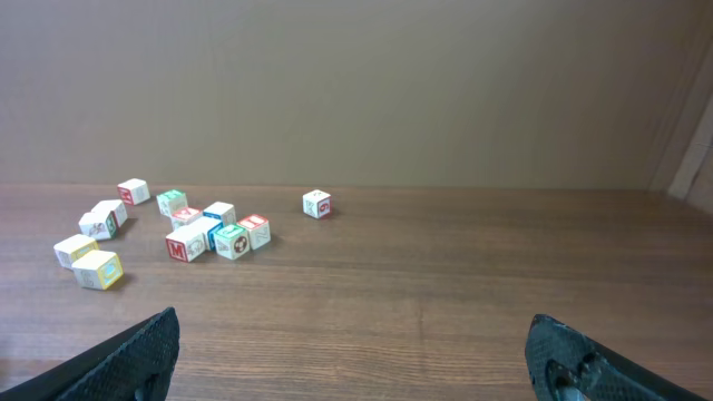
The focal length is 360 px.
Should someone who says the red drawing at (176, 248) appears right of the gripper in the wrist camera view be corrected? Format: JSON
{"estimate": "yes"}
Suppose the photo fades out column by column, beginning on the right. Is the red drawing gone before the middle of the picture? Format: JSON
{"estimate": "no"}
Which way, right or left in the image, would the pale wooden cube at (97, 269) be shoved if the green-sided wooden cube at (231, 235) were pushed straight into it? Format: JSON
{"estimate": "left"}
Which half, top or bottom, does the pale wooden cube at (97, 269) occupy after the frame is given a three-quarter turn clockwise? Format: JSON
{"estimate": "bottom"}
